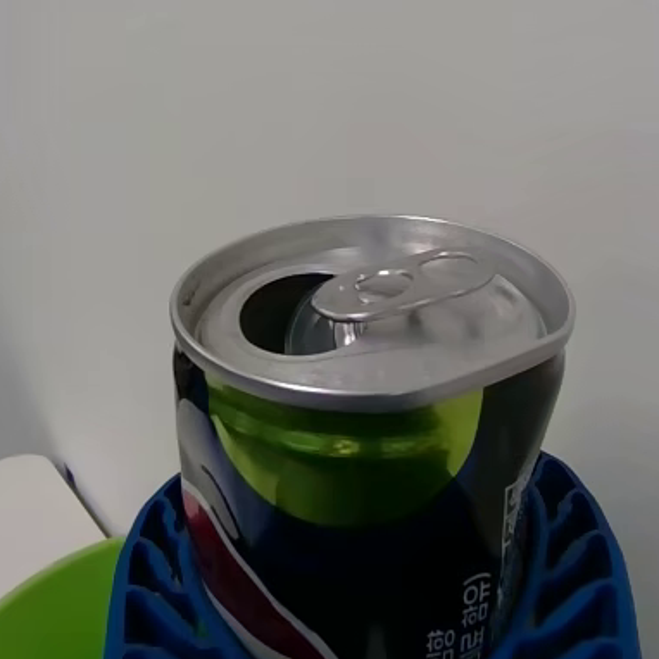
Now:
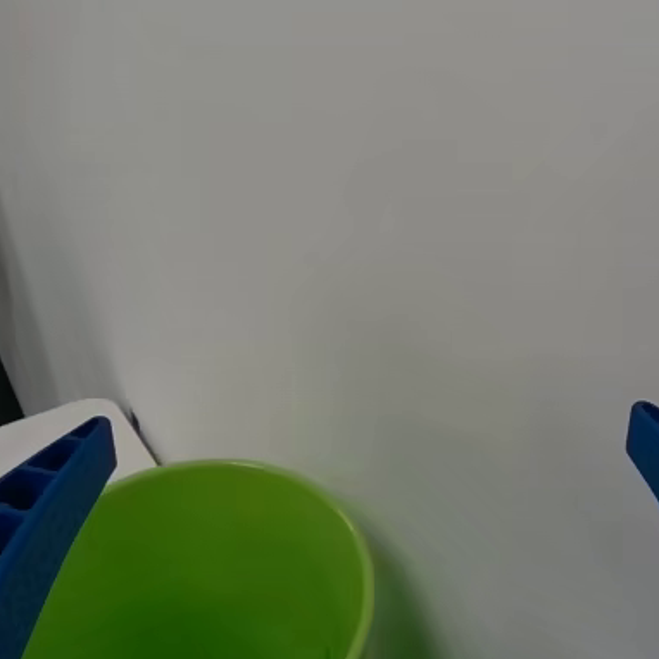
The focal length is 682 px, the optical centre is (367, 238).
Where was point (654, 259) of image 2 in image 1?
[638, 311]
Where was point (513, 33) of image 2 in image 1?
[478, 77]
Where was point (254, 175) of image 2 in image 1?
[195, 219]
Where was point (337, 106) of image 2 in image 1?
[286, 149]
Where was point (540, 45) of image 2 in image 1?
[508, 90]
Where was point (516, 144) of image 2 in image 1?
[484, 191]
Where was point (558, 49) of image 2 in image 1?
[527, 94]
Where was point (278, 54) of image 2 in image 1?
[220, 94]
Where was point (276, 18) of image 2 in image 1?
[217, 56]
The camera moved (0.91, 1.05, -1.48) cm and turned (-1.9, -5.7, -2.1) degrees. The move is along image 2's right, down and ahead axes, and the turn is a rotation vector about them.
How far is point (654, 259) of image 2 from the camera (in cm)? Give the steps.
In image 1: (638, 311)
Lens distortion: small
Corrected for the turn = (638, 311) rotated by (1.9, 5.7, 2.1) degrees = (716, 303)
Parallax in x = 716 - 654 = 62 px
Pixels from centre = 716 - 367 = 349 px
Depth = (focal length · move right - pixels from centre · move ahead) / parallax = (682 · 0.91 - 349 · (-1.48)) / 62 = (620.62 - (-516.52)) / 62 = 1137.14 / 62 = 18.3 cm
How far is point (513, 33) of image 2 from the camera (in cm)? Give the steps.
In image 1: (478, 77)
Lens distortion: small
Corrected for the turn = (478, 77) rotated by (1.9, 5.7, 2.1) degrees = (557, 55)
Parallax in x = 557 - 513 = 44 px
Pixels from centre = 557 - 367 = 190 px
Depth = (focal length · move right - pixels from centre · move ahead) / parallax = (682 · 0.91 - 190 · (-1.48)) / 44 = (620.62 - (-281.2)) / 44 = 901.82 / 44 = 20.5 cm
